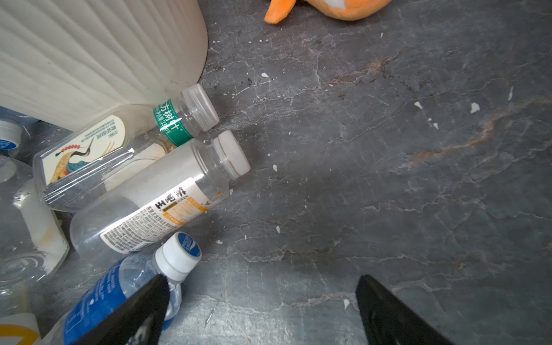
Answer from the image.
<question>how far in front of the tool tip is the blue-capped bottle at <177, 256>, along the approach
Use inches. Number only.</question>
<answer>1.7</answer>
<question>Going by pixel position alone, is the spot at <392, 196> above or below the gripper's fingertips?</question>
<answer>above</answer>
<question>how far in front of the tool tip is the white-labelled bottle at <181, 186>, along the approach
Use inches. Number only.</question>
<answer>2.6</answer>
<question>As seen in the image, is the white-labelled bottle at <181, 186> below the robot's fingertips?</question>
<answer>no</answer>
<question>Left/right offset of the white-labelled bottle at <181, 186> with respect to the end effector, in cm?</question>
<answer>left by 6.1</answer>
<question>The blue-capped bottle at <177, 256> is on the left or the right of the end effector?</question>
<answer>left</answer>
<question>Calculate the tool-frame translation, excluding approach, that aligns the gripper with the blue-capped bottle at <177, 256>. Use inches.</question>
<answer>left by 2.5 / down by 1.3</answer>
